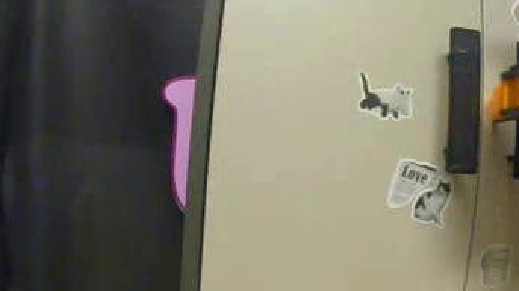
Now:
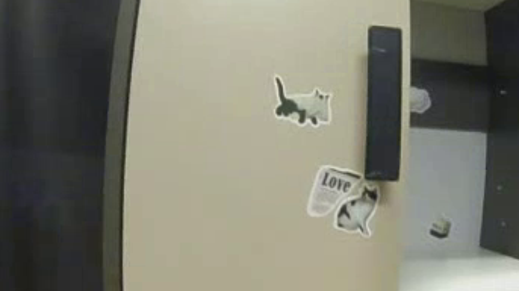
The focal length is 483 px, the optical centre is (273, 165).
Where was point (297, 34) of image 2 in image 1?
[379, 31]
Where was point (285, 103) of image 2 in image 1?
[368, 97]
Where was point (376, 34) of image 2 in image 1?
[457, 35]
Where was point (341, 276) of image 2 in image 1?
[413, 267]
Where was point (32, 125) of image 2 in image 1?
[73, 114]
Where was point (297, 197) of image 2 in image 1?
[377, 188]
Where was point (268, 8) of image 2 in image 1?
[353, 4]
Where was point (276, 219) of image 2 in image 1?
[356, 209]
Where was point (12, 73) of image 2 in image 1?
[53, 61]
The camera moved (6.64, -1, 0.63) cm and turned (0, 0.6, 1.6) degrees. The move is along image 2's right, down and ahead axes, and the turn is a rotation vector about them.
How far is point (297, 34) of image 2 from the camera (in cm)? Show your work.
Same point in image 1: (379, 31)
Lens distortion: too large to triangulate
Depth by eye ≈ 40.0 cm
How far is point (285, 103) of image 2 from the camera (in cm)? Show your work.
Same point in image 1: (368, 97)
Lens distortion: too large to triangulate
Depth by eye ≈ 40.0 cm
